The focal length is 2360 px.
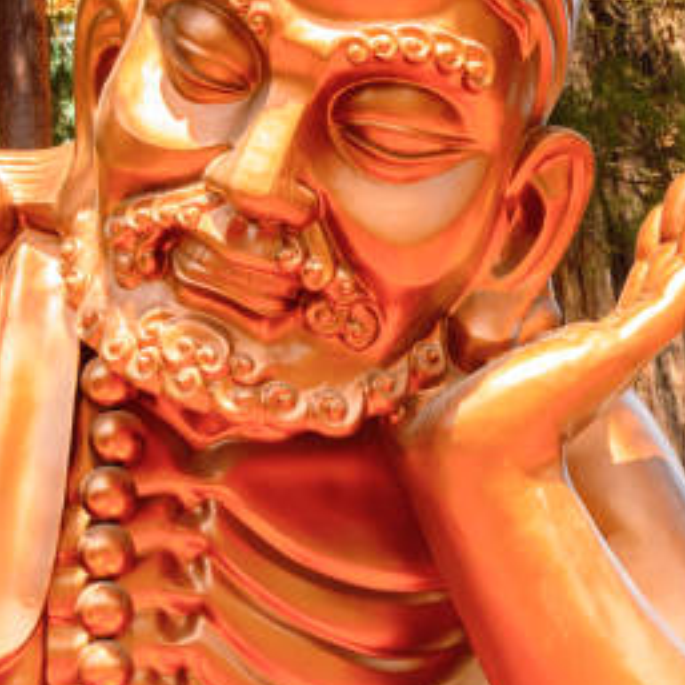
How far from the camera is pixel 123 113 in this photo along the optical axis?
191 cm

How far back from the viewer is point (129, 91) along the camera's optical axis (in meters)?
1.92

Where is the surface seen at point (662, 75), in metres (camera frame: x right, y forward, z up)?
(0.57, 4.27, 0.48)

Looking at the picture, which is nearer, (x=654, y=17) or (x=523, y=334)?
(x=523, y=334)

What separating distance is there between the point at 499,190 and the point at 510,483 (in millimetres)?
312

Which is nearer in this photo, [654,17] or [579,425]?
[579,425]

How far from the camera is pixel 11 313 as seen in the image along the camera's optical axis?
2.01 m

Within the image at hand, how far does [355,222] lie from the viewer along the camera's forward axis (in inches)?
73.7

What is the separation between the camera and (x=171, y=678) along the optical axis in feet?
6.48

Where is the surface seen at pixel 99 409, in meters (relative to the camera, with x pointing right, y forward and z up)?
(-0.20, 1.98, -0.06)

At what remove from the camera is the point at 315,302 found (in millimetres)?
1889

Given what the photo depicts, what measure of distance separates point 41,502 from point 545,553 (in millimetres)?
430

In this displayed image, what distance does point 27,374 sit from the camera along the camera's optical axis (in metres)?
1.97

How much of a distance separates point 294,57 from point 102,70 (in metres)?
0.31

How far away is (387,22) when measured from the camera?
1.86 m

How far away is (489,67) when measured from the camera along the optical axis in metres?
1.88

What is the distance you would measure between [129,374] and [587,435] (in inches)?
16.7

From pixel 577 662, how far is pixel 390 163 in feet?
1.39

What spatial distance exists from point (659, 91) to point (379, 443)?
237 centimetres

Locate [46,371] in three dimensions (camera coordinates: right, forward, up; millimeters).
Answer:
(-249, 1972, -25)
